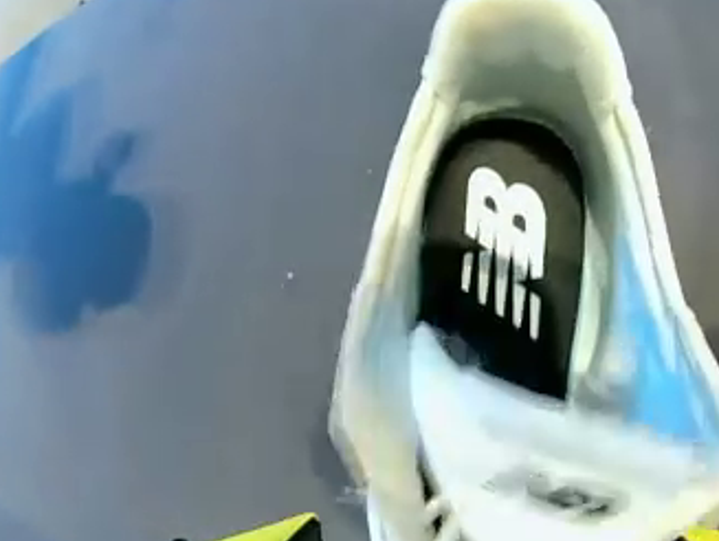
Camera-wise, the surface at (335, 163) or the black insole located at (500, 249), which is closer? the black insole located at (500, 249)
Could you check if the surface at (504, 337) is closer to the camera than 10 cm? nope
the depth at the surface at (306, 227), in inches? roughly 9.0 in
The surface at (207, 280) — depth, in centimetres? roughly 24.4 cm
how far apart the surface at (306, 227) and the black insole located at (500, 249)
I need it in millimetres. roughly 104 mm
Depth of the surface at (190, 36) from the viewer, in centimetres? roughly 29.3 cm
